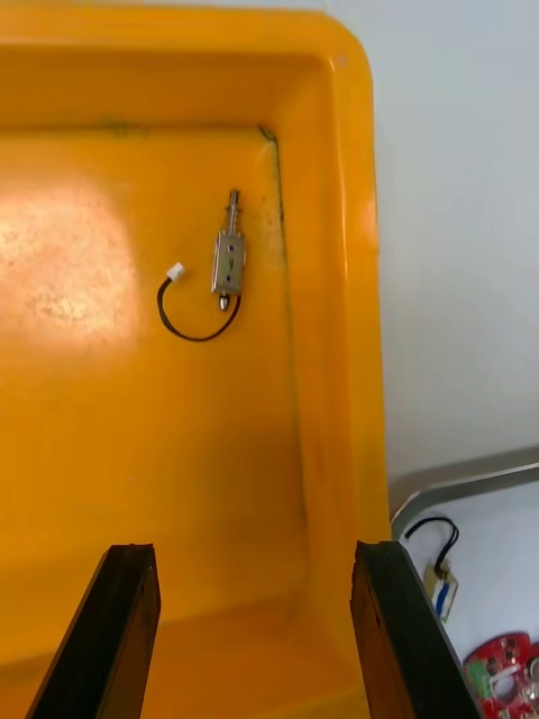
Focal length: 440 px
Out of the short black lead seen at x=165, y=319 and the spot at pixel x=423, y=422, which one is the farther away? Tell me briefly.
The spot at pixel x=423, y=422, I'd say.
am i right that the spot at pixel x=348, y=324 is further from camera than the spot at pixel x=254, y=318
(yes/no)
No.
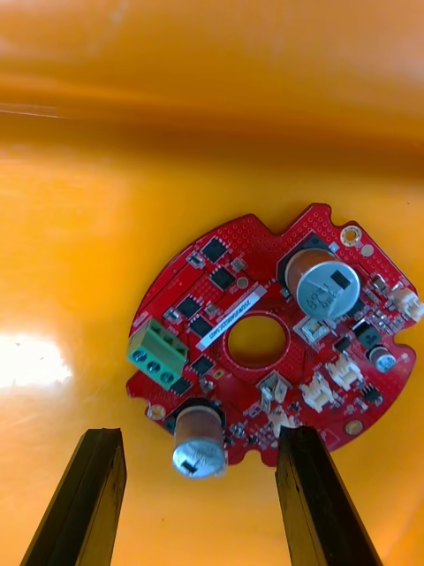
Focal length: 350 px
Out of the spot at pixel x=160, y=138 and the spot at pixel x=305, y=350, which one is the farther away? Tell me briefly.
The spot at pixel x=305, y=350, I'd say.
